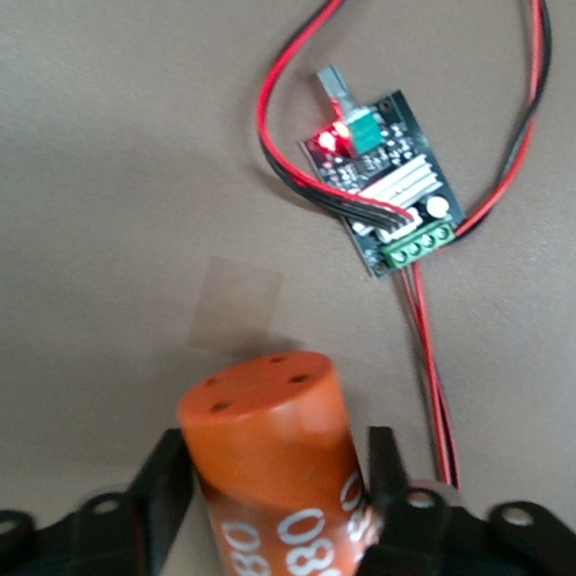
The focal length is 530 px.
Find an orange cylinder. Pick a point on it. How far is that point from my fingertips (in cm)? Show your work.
Where the fingertips would meet: pixel (280, 455), depth ≈ 16.4 cm
Orange cylinder: pixel (264, 423), depth ≈ 12.5 cm
Forward = object depth - fingertip depth = 12.5 - 16.4 = -3.9 cm
Right of the fingertips ≈ -0.1 cm
Down from the fingertips ≈ -2.3 cm
Total distance = √(forward² + right² + down²) = √((-3.9)² + (-0.1)² + (-2.3)²) = 4.5 cm
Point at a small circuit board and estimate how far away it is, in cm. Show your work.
Location: (373, 155)
Edges: (324, 69), (425, 255)
Size in pixels = √((425 - 324)² + (255 - 69)²) = 212 px
Real size ≈ 6.5 cm
Depth = focal length × real size / size in pixels = 530 × 6.5 / 212 = 16.2 cm
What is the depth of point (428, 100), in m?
0.170
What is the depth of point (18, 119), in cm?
15.2
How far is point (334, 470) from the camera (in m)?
0.133
